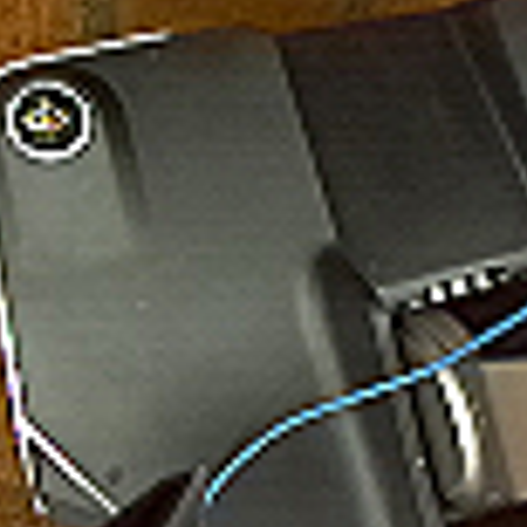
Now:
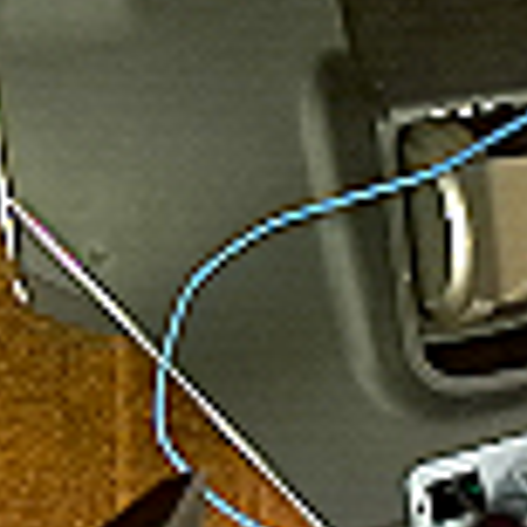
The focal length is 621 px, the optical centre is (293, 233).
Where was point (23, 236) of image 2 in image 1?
[41, 461]
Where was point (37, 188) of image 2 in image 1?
[52, 412]
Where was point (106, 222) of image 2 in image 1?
[120, 438]
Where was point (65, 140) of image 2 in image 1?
[77, 361]
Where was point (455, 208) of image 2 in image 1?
[458, 409]
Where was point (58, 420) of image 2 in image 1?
out of view
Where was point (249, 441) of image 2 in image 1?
out of view
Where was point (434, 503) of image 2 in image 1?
out of view
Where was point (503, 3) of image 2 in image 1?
[477, 175]
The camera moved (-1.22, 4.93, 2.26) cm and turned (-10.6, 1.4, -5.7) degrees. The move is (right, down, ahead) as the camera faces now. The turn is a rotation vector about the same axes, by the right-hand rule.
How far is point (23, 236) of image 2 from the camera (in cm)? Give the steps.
In image 1: (41, 461)
Lens distortion: small
With the camera's turn undone = (41, 461) rotated by (10.6, -1.4, 5.7) degrees = (20, 314)
Parallax in y = 314 - 236 = 78 px
Pixels from centre = 314 - 233 = 81 px
Depth = (focal length · move down - pixels from centre · move ahead) / parallax = (621 · 4.93 - 81 · 2.26) / 78 = (3061.53 - 183.06) / 78 = 2878.47 / 78 = 36.9 cm
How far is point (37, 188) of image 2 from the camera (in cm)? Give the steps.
In image 1: (52, 412)
Lens distortion: small
With the camera's turn undone = (52, 412) rotated by (10.6, -1.4, 5.7) degrees = (32, 269)
Parallax in y = 269 - 188 = 81 px
Pixels from centre = 269 - 233 = 36 px
Depth = (focal length · move down - pixels from centre · move ahead) / parallax = (621 · 4.93 - 36 · 2.26) / 81 = (3061.53 - 81.36) / 81 = 2980.17 / 81 = 36.8 cm
